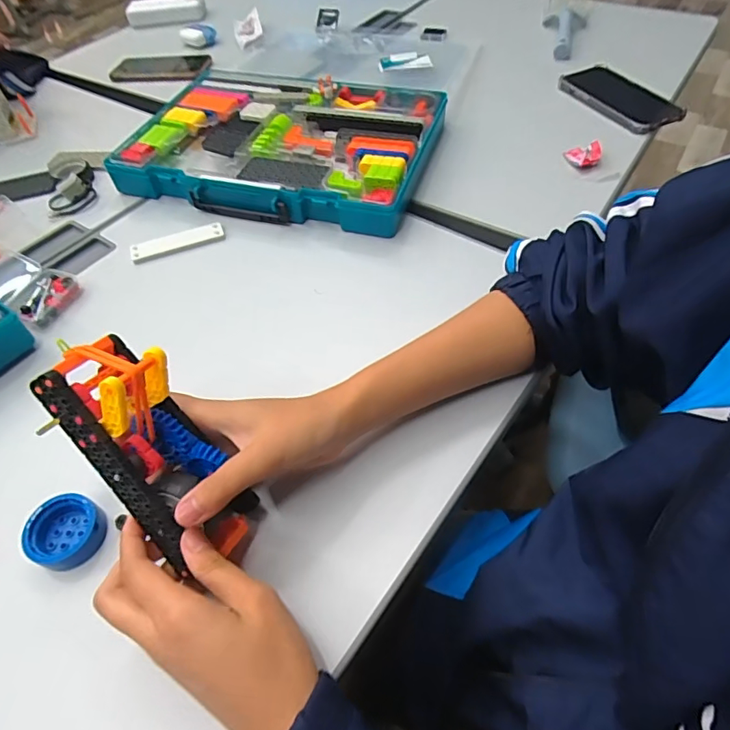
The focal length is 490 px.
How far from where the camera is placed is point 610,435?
2.172 feet

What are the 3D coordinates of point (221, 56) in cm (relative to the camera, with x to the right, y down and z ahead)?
(-24.2, -52.0, 82.8)

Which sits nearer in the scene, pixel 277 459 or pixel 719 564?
pixel 719 564

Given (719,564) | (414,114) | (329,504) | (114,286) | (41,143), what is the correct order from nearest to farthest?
(719,564)
(329,504)
(114,286)
(414,114)
(41,143)

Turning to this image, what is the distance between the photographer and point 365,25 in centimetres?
86.1

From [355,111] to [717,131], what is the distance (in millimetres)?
1702

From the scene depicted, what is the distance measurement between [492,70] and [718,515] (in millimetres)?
834

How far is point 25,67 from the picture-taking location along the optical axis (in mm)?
795

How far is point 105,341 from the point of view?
0.967 ft

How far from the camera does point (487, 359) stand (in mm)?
374

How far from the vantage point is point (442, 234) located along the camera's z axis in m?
0.530

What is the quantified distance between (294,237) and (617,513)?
40.4cm

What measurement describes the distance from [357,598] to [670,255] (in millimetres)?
282

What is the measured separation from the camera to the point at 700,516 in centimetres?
18.6

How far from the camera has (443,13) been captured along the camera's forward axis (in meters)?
0.883

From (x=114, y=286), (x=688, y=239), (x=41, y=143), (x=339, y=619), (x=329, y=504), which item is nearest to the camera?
(x=688, y=239)

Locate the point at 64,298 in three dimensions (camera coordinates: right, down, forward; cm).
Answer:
(-29.8, -6.6, 48.4)

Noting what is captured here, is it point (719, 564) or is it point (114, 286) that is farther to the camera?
point (114, 286)

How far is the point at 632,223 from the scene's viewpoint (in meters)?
0.359

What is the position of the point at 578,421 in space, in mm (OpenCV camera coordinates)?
(294, 78, 686)

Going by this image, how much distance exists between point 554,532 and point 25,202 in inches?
26.38

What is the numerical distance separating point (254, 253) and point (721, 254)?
1.330ft

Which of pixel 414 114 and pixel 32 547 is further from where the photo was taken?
pixel 414 114
